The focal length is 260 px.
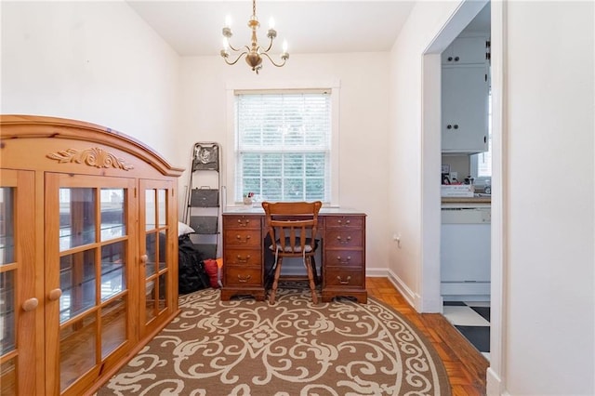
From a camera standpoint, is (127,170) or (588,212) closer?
(588,212)

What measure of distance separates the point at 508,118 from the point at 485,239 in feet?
5.11

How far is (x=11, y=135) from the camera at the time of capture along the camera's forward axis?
88 centimetres

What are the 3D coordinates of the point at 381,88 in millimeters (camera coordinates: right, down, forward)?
(981, -1273, 3035)

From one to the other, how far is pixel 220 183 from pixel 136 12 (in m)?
1.79

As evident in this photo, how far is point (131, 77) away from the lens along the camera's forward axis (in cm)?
234

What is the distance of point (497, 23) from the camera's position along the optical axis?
1.18m

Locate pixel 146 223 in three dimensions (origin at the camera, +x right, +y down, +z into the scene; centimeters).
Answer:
(-96, 16, 165)

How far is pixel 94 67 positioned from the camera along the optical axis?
1.95 m

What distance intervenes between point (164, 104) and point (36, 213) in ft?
7.23

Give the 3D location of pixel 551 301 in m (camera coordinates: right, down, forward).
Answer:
(0.92, 0.37, 0.94)

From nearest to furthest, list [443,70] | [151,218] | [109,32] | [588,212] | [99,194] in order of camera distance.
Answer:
[588,212] → [99,194] → [151,218] → [109,32] → [443,70]

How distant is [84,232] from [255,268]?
1334 millimetres

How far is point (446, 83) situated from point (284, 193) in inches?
80.8

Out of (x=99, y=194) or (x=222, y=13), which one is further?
(x=222, y=13)

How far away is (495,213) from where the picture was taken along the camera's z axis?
121cm

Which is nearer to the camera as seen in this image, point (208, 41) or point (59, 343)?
point (59, 343)

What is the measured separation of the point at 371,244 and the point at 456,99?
1761 mm

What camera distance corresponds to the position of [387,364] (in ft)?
4.84

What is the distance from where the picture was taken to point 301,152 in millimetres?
3154

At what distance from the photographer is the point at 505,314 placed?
3.83 feet

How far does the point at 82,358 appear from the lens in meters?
1.22

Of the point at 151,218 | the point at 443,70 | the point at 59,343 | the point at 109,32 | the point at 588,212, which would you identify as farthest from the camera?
the point at 443,70
